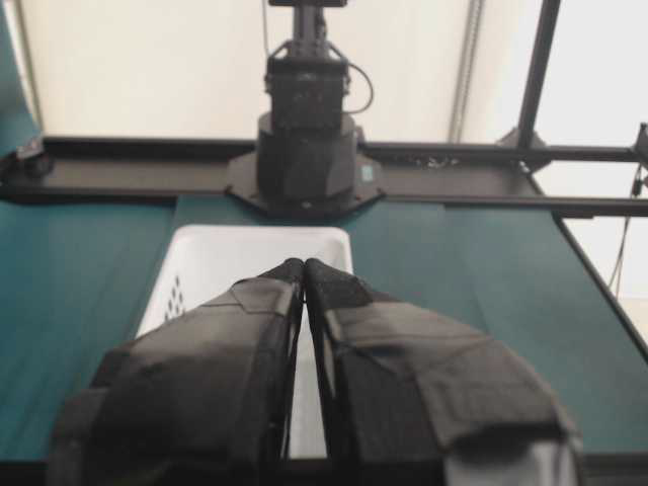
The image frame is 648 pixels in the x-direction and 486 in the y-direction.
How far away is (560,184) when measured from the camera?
1.02 metres

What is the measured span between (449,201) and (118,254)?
1.295 ft

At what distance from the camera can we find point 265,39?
1274 millimetres

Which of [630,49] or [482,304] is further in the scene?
[630,49]

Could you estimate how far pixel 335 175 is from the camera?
765 millimetres

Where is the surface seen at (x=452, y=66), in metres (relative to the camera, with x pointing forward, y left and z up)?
(1.290, -0.280, 0.346)

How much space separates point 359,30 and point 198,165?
54.1 centimetres

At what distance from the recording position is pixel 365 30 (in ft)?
4.16

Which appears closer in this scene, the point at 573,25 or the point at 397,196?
the point at 397,196

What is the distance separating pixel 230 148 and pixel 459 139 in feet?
1.99

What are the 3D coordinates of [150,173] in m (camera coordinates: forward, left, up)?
(0.875, 0.220, 0.089)

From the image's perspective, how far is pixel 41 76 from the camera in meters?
1.36

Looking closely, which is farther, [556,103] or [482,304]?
[556,103]

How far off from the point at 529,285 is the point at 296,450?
1.020ft

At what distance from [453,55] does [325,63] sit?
67.0cm

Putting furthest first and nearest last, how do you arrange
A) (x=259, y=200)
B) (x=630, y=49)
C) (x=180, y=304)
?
1. (x=630, y=49)
2. (x=259, y=200)
3. (x=180, y=304)

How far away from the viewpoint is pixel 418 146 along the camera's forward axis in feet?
2.98

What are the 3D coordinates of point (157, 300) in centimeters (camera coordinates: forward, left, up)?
(47.7, 11.5, -4.5)

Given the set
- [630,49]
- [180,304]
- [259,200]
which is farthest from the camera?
[630,49]

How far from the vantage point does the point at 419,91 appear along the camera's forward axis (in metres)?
1.32

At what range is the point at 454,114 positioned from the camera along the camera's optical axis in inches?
52.40

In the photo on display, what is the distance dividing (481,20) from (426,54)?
4.70 inches

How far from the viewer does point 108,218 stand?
788 mm
